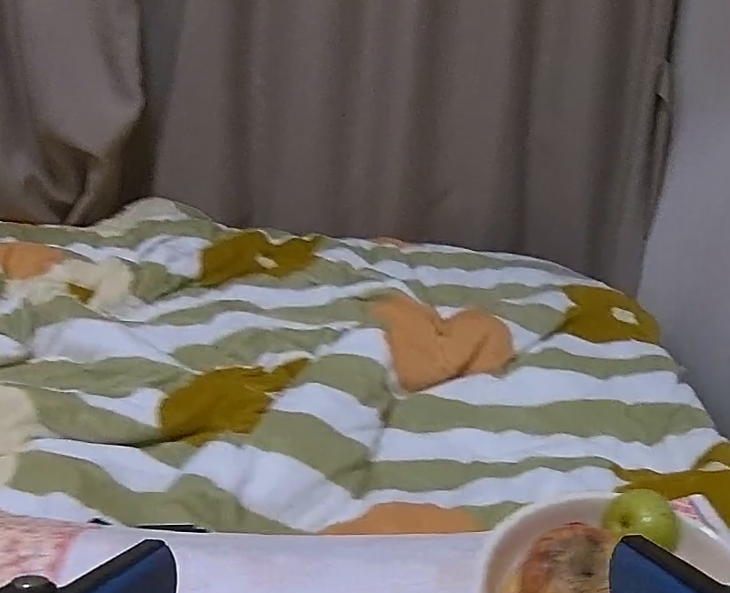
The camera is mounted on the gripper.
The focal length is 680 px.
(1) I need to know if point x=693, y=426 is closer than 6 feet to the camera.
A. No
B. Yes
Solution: B
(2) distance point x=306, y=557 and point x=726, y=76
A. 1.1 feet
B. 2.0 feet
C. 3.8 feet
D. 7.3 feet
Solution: C
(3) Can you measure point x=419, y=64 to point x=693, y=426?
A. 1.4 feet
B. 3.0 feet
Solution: B
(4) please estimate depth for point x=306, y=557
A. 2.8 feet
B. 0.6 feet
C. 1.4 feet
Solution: C
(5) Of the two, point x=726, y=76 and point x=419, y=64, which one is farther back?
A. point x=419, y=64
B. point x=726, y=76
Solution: A
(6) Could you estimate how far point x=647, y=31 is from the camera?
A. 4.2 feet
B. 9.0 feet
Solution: A
